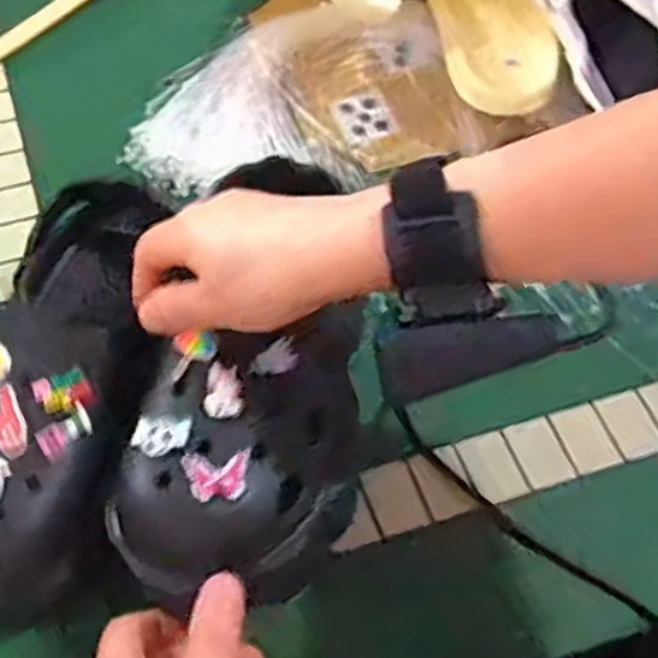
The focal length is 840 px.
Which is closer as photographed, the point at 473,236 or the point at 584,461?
the point at 473,236

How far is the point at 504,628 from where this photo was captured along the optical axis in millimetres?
479

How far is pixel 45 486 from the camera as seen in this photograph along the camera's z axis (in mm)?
398

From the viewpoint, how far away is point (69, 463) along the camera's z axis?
40.3 cm

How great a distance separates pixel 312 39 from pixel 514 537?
38.2cm

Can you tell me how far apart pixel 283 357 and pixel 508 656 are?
20.1 cm

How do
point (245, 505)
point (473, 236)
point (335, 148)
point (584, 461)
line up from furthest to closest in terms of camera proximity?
point (335, 148), point (584, 461), point (245, 505), point (473, 236)

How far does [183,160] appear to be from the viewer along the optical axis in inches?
22.80

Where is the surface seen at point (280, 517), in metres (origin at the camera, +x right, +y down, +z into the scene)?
(-0.024, 0.086, 0.392)

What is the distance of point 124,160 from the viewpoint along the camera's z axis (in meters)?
0.586

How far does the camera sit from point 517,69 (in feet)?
2.107

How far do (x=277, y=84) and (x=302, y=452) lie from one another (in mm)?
317

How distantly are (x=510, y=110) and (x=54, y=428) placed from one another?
420 millimetres

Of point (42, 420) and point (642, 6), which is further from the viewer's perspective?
point (642, 6)

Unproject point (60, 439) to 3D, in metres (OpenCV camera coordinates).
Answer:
(-0.133, 0.055, 0.404)

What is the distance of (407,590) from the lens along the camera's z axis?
484 millimetres

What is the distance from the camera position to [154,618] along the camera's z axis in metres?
0.404

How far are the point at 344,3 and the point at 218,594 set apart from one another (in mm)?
384

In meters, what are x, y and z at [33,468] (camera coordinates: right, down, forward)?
(-0.145, 0.068, 0.398)

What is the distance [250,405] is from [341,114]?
313 millimetres

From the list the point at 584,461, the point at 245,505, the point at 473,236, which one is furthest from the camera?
the point at 584,461

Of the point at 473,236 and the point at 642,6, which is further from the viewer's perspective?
the point at 642,6

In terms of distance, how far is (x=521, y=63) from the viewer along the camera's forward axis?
647mm
